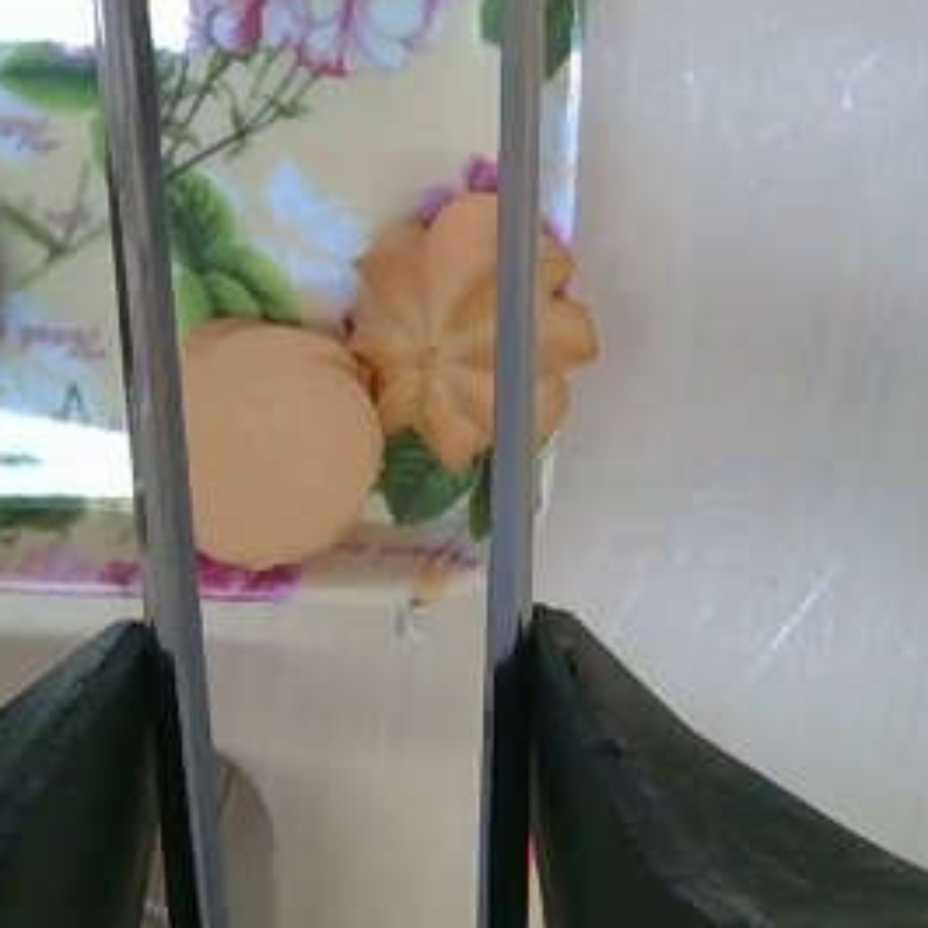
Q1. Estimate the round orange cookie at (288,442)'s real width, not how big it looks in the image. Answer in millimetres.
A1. 32 mm

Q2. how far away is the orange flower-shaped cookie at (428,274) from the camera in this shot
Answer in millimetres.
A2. 219 mm

